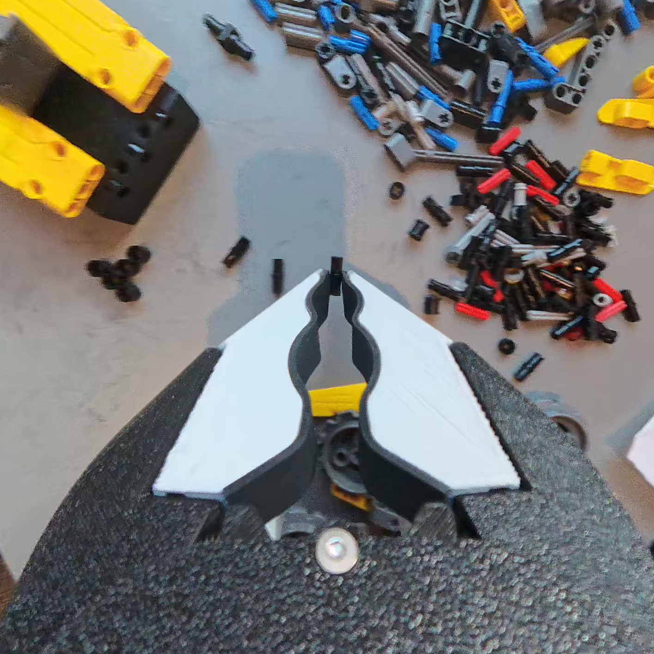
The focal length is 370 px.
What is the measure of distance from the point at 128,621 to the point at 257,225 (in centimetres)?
14.8

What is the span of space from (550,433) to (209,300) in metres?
0.14

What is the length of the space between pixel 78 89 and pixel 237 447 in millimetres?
150

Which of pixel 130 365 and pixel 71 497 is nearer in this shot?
pixel 71 497

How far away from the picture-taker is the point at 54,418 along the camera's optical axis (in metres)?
0.18

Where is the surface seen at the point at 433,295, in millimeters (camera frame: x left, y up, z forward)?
(-51, 16, 175)

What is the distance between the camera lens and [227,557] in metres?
0.05

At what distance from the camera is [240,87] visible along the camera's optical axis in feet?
0.53

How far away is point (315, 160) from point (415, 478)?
0.479 ft

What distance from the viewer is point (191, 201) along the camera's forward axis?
169mm

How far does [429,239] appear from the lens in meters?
0.17

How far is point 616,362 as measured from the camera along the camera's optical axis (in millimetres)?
181

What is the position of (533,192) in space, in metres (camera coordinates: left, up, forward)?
(-0.096, 0.063, 0.166)

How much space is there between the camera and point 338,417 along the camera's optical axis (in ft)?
0.56

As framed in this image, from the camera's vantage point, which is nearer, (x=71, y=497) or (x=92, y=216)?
(x=71, y=497)

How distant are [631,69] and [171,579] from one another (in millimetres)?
250

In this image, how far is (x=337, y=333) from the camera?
17.7cm

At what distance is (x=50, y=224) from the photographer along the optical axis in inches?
6.63

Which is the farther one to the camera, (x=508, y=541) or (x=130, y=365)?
(x=130, y=365)

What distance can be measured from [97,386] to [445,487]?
0.17m

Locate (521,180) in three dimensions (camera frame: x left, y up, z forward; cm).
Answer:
(-9.2, 6.9, 16.9)
